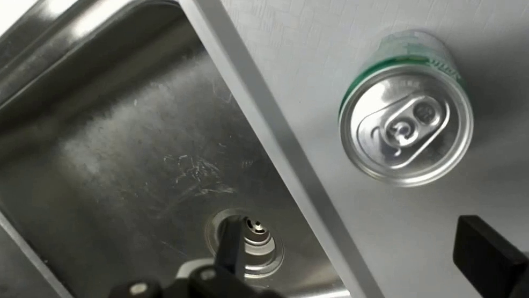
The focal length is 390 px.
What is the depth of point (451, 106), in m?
0.156
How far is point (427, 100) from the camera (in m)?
0.157
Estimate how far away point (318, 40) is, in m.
0.257
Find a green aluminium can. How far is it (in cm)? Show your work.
Position in the image: (405, 120)
Opposite edges: (358, 75), (465, 151)
Size in pixels = sqrt((465 - 358)^2 + (151 - 75)^2) = 131 px
True size ≈ 5.5 cm
Distance from the camera = focal length * true size / size in pixels = 390 * 5.5 / 131 = 16.4 cm
